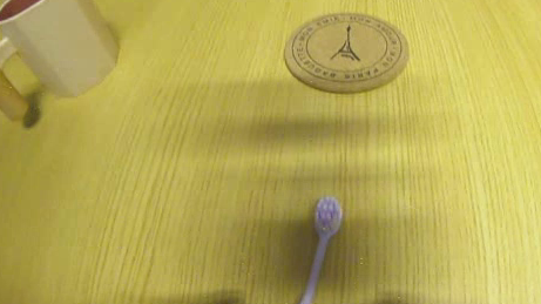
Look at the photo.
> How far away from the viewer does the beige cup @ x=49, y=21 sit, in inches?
around 8.3 in
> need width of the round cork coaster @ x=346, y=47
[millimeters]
around 89 mm
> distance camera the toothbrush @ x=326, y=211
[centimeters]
around 19.8 cm
